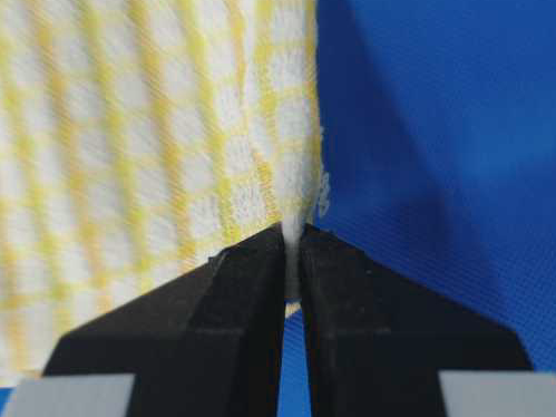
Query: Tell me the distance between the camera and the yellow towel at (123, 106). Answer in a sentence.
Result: The camera depth at the yellow towel at (123, 106) is 0.193 m.
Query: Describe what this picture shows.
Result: A black gripper is pinching the edge of a yellow and white cloth that lies on a blue surface.
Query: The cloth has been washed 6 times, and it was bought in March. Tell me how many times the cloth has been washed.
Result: The cloth has been washed 6 times.
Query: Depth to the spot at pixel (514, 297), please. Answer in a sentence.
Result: From the viewpoint of this photo, the spot at pixel (514, 297) is 0.183 m away.
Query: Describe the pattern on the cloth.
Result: The cloth has a checked pattern of yellow lines on white.
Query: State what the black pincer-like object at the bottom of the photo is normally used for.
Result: Gripping and holding things
